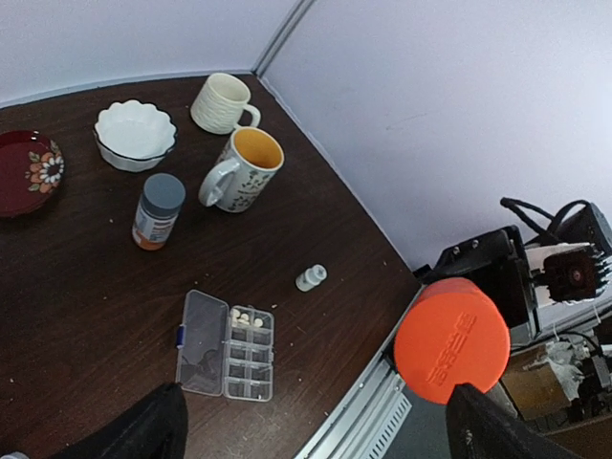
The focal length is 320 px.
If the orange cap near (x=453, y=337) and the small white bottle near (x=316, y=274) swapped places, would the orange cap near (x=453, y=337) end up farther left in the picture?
yes
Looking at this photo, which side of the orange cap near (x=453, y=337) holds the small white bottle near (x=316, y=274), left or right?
left
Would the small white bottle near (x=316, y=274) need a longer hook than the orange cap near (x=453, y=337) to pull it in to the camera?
yes
